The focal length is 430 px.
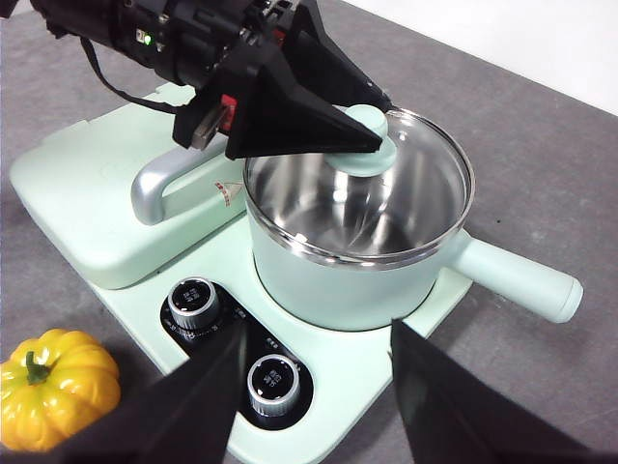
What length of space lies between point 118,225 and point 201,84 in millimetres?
149

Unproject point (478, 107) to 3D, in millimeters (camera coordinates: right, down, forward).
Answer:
(224, -171, 607)

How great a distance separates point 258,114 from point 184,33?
2.18 inches

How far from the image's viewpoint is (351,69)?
282 millimetres

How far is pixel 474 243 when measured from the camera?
0.296 meters

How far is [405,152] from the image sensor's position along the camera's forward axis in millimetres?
329

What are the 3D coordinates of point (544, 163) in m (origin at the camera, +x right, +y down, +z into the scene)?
(0.277, -0.082, 0.534)

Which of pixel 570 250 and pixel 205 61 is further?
pixel 570 250

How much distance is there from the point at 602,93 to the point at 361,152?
1.705ft

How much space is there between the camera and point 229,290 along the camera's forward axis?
13.37 inches

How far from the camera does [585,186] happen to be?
511 mm

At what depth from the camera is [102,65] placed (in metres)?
0.650

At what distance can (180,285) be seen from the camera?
31.8cm

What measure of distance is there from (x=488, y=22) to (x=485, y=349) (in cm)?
51.9

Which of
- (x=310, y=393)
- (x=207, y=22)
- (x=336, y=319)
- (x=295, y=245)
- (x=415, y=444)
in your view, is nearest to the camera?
(x=415, y=444)

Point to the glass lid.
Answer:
(416,160)

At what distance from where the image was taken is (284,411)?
27.7 cm

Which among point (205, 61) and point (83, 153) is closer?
point (205, 61)
